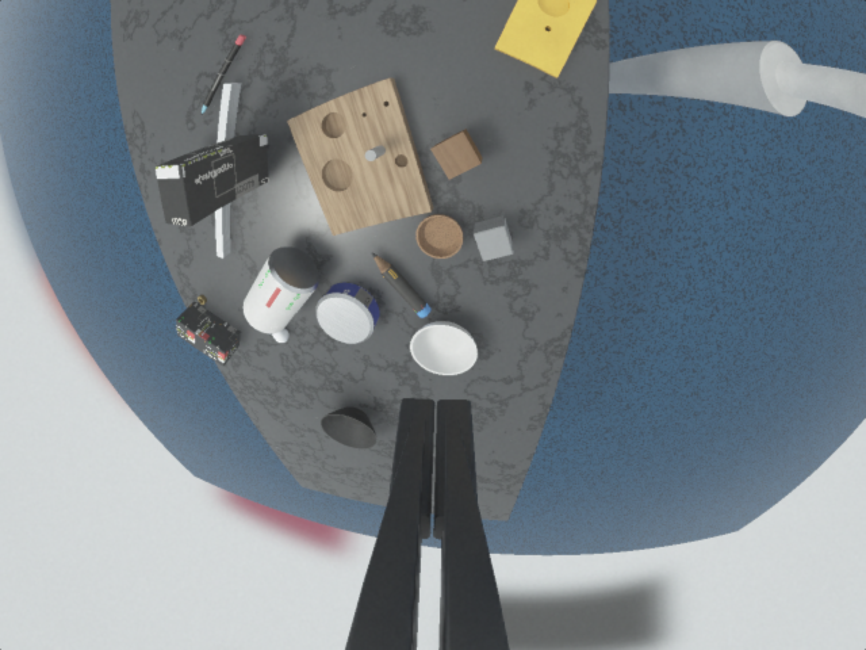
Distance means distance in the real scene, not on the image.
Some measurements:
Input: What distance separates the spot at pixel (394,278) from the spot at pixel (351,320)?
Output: 8.5 centimetres
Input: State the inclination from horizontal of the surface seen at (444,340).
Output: 0 degrees
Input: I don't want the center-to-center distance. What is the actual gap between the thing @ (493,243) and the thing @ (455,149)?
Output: 6.2 centimetres
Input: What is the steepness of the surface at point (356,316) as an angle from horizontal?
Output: 1 degree
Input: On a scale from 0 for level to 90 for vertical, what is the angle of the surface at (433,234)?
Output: 1 degree
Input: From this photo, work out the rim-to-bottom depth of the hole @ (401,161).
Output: 0.9 centimetres
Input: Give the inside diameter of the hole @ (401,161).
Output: 1.4 centimetres
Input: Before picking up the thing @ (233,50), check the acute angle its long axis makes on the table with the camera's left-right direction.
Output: 45 degrees
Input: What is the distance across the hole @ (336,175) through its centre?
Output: 3.8 centimetres
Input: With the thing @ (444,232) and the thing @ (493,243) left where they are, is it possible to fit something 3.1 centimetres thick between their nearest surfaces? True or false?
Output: False
